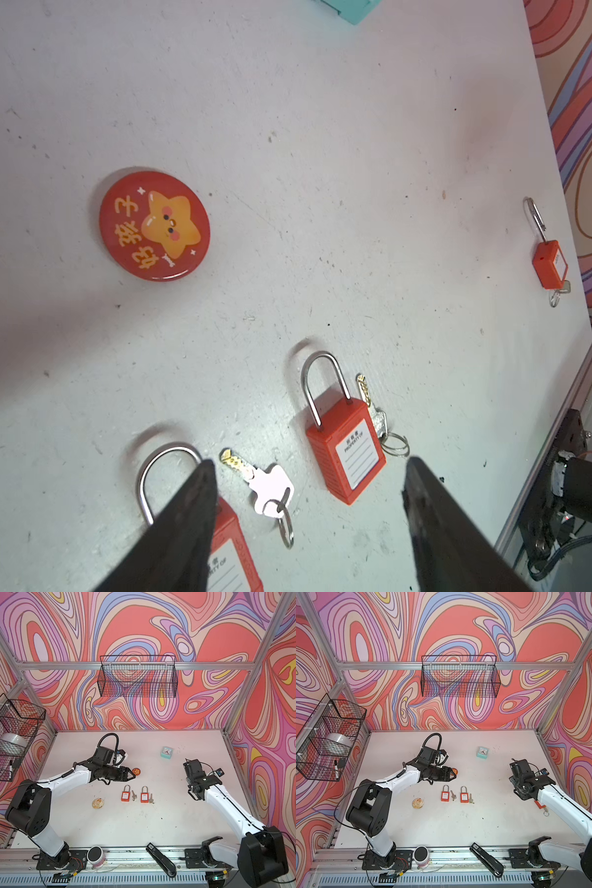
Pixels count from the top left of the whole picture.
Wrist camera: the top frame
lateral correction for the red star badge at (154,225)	left
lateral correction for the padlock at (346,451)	right
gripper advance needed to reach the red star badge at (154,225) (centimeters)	9.3
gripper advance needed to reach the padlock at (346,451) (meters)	0.078
